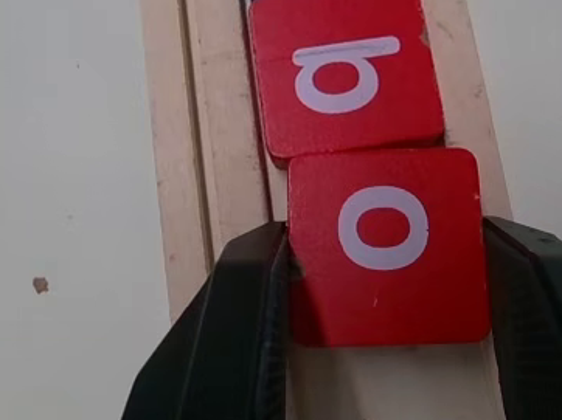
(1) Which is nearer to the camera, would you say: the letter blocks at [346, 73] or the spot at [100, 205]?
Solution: the letter blocks at [346, 73]
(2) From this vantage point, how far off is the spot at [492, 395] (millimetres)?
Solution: 100 mm
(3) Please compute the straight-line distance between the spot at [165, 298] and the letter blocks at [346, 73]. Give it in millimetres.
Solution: 59 mm
